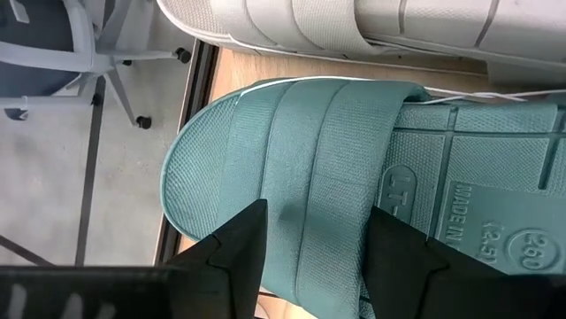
Q1. Which horizontal and vertical shift centers the end effector on the wide strap at pixel [319, 151], in centimetres?
A1. 0.2 centimetres right, then 2.5 centimetres up

